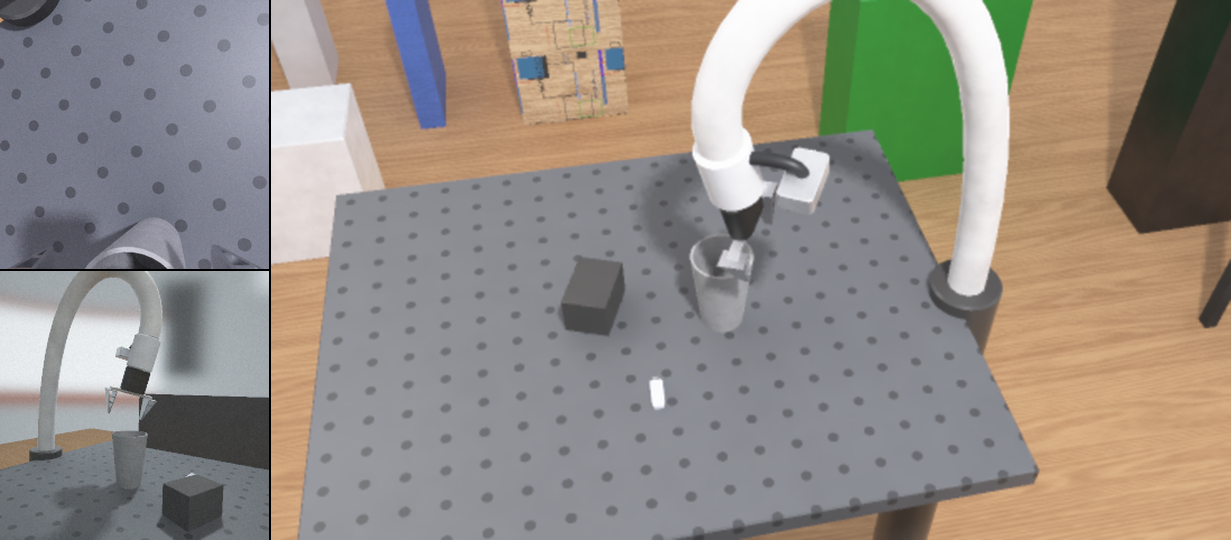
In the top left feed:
the cup at (x=146, y=242) z distance from camera:
6.9 in
depth to the spot at pixel (x=140, y=170):
10.6 in
the spot at pixel (x=12, y=229) camera range:
11.7 in
range to the spot at pixel (x=229, y=25):
10.0 in
the spot at pixel (x=133, y=43) depth:
10.8 in
the spot at pixel (x=109, y=128) observed depth:
10.9 in
the spot at pixel (x=216, y=2) z distance from camera:
10.2 in
